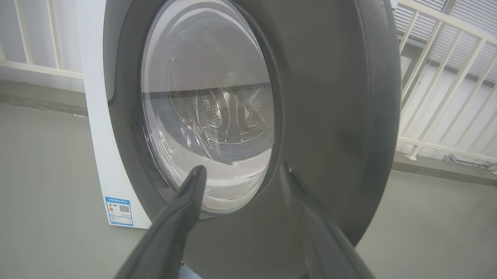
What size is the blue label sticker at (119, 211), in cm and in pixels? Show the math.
Actual span ≈ 7.2 cm
Edges: (107, 213), (131, 210)
Apparent span = √((131 - 107)² + (213 - 210)²) = 24 px
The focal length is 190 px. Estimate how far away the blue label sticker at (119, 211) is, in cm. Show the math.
Distance = focal length · actual span / apparent span = 190 · 7.2 / 24 = 57.0 cm
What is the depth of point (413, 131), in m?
1.491
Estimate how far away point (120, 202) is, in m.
0.522
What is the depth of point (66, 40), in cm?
106.9
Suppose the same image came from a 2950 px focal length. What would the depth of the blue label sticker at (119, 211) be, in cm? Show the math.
Distance = focal length · actual span / apparent span = 2950 · 7.2 / 24 = 885.0 cm
